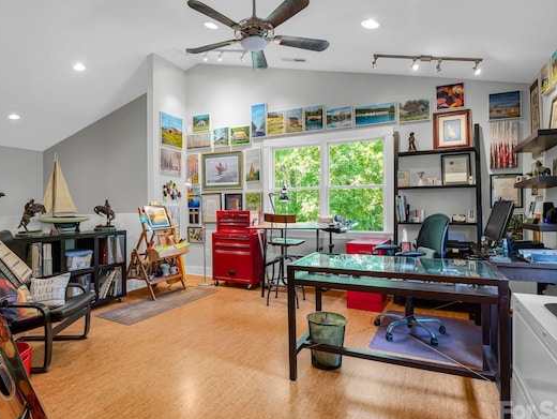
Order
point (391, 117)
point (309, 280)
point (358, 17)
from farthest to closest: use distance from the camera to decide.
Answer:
1. point (391, 117)
2. point (358, 17)
3. point (309, 280)

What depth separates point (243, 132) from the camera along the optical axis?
5721 mm

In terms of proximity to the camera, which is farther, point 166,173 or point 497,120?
point 166,173

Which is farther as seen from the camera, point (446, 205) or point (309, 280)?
point (446, 205)

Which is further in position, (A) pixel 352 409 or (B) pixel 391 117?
(B) pixel 391 117

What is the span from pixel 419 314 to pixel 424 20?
9.66 feet

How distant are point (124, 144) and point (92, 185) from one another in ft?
3.89

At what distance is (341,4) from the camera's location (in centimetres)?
305

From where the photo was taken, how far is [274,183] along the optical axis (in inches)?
220

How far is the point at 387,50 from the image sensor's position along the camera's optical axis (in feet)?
12.8

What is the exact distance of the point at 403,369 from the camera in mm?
2592

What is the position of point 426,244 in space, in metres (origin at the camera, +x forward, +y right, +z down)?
(3.54, 1.49, 0.36)

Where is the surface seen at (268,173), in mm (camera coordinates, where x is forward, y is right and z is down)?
(5535, -169, -586)

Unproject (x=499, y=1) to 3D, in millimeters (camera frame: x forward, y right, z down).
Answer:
(2551, 1604, -1511)

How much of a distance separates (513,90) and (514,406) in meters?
3.70

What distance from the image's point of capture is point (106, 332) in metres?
3.31

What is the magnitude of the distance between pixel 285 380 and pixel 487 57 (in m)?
3.61

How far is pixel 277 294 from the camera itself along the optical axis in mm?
4678

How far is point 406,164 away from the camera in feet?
15.2

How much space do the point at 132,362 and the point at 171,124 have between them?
4062 millimetres

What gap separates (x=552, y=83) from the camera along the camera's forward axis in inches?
128

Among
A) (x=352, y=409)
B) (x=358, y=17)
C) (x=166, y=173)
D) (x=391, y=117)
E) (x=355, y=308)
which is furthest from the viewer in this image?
(x=166, y=173)

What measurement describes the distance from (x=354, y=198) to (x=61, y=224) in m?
3.78
